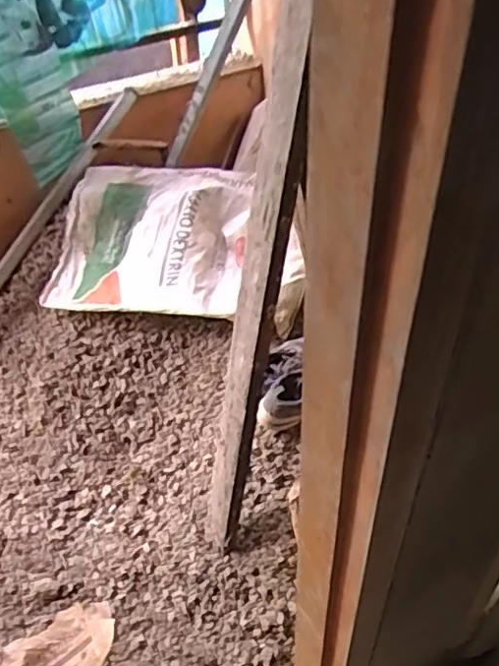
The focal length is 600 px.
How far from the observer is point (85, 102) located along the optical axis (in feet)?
6.69

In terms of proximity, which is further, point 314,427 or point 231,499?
point 231,499

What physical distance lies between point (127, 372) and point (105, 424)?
16.6cm

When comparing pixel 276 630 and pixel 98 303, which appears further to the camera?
pixel 98 303

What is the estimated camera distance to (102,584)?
4.872ft

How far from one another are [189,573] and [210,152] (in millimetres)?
1327

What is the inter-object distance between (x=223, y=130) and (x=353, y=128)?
1793 millimetres

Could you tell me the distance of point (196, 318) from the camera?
64.87 inches

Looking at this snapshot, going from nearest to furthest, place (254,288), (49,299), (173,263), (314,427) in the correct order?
(314,427), (254,288), (173,263), (49,299)

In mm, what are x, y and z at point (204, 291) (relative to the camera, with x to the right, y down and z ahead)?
(-116, -88, 1579)

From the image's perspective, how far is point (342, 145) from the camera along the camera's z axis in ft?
1.12

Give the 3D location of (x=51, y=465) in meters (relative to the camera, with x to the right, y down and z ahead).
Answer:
(-0.586, 0.399, 1.713)

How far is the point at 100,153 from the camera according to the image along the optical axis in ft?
6.10

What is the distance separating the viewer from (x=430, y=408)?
0.41 meters

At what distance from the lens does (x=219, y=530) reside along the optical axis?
53.27 inches

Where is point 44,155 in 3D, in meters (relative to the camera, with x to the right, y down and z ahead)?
(-0.601, -0.489, 1.886)

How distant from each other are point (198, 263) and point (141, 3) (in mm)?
794

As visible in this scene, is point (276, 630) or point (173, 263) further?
point (173, 263)

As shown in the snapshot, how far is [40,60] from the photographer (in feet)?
5.90

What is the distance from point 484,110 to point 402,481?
0.27 m

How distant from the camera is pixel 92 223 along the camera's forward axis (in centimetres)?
183.6

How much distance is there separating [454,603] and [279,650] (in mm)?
648

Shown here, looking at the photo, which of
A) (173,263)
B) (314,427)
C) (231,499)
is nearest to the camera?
(314,427)
